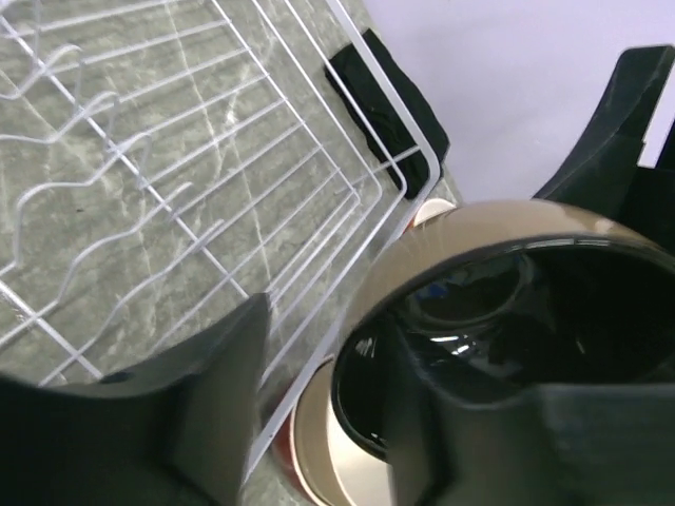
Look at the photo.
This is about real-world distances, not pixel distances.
Tell me how far it is between the spot at column 161, row 389 and the spot at column 425, row 36.
701 mm
Camera-to-spot at column 53, row 128 range?
284 mm
I want to know how far the spot at column 161, row 389 is from the camera.
64 mm
depth from camera for the spot at column 425, row 36
639 mm
quick q: the spot at column 291, row 94 farther from cam than the spot at column 95, row 90?
yes
